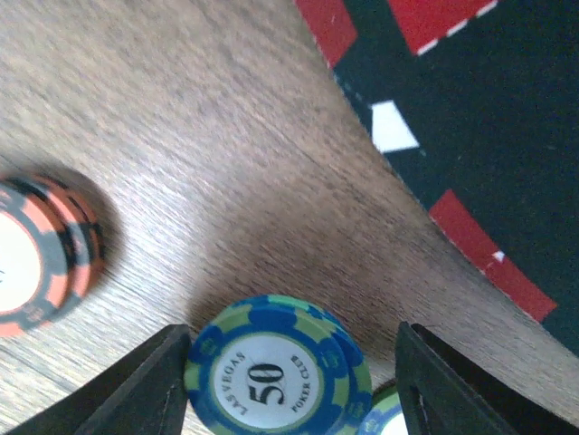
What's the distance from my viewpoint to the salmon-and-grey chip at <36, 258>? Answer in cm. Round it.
8cm

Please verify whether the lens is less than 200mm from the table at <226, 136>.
yep

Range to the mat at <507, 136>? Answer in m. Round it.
0.09m

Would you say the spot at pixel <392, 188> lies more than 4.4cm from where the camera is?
yep

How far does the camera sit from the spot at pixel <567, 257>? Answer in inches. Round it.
4in

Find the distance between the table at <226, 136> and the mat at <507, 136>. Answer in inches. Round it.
3in

